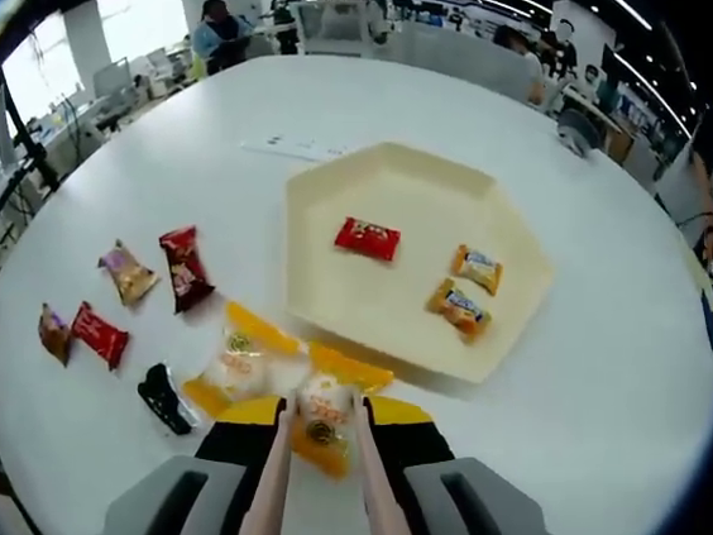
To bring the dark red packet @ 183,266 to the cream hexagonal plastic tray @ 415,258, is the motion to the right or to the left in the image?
right

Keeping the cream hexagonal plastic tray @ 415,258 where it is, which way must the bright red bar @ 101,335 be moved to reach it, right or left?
right

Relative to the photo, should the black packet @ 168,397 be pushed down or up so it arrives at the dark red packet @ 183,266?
up

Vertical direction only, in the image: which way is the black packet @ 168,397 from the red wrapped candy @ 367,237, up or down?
down

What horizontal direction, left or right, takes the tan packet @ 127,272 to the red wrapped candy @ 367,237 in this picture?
right

